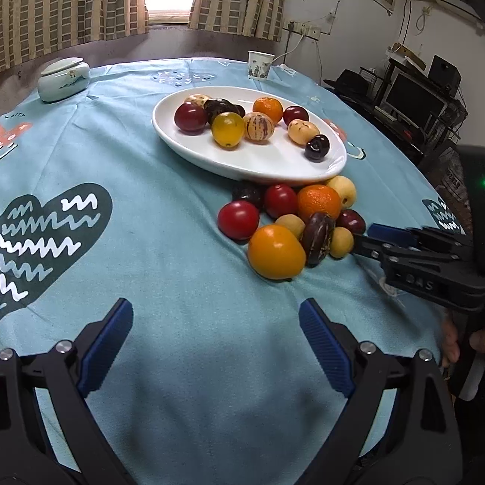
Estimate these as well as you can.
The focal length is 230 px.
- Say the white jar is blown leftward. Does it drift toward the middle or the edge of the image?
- the edge
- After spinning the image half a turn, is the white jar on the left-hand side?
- no
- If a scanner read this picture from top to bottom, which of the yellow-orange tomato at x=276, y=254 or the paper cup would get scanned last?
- the yellow-orange tomato
